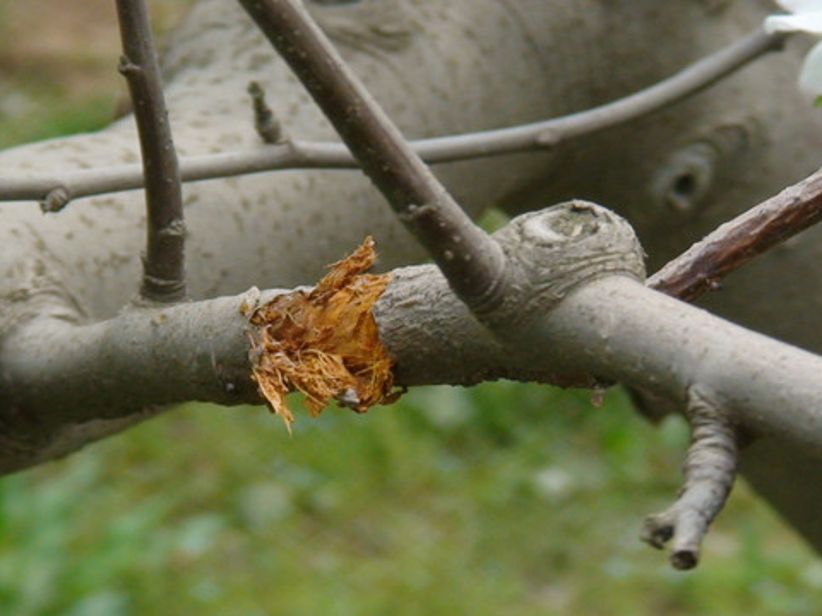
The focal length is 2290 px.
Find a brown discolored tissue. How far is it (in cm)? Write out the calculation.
Location: (326, 341)
Opposite edges: (281, 418), (372, 238)
Size in the image = sqrt((372 - 281)**2 + (418 - 238)**2) = 202 px
Physical size ~ 4.0 cm
Depth = focal length * physical size / size in the image = 2290 * 4.0 / 202 = 45.3 cm
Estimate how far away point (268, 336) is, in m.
0.449
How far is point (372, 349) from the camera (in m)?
0.445
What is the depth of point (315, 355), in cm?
45.3
